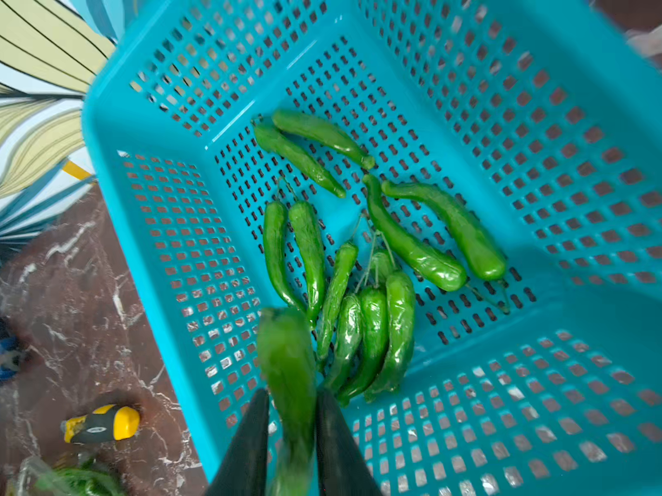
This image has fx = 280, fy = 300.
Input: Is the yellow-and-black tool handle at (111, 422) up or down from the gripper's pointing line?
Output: down
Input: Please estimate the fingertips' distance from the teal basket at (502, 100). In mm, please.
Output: 175 mm
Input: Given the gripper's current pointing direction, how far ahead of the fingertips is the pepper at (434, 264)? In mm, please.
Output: 105 mm
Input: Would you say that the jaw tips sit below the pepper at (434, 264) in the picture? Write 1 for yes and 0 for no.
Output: 1
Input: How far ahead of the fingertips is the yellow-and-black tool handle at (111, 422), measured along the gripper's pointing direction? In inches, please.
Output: 5.4 in
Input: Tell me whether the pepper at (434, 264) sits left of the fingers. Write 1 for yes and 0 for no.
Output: 0
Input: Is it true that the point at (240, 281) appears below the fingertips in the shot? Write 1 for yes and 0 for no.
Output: 0
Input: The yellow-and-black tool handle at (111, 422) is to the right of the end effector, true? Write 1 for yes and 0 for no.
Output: 0
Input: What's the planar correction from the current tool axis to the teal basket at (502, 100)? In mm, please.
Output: right by 113 mm; up by 85 mm
